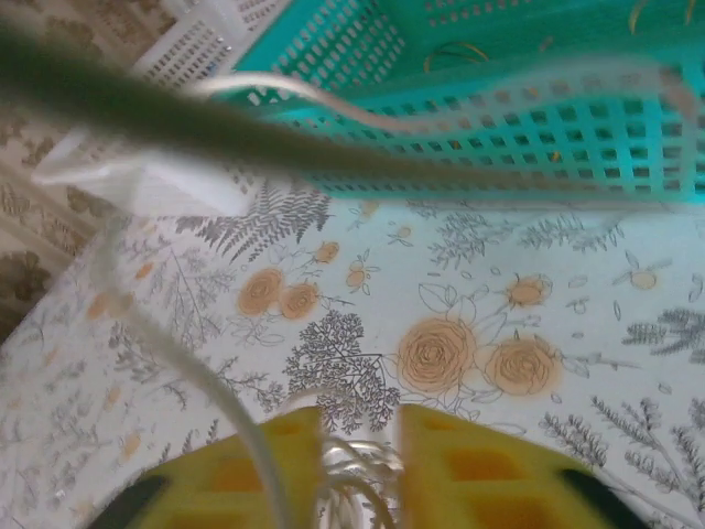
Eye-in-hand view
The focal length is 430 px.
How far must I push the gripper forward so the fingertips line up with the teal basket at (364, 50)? Roughly 339mm.
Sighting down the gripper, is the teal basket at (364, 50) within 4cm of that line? no
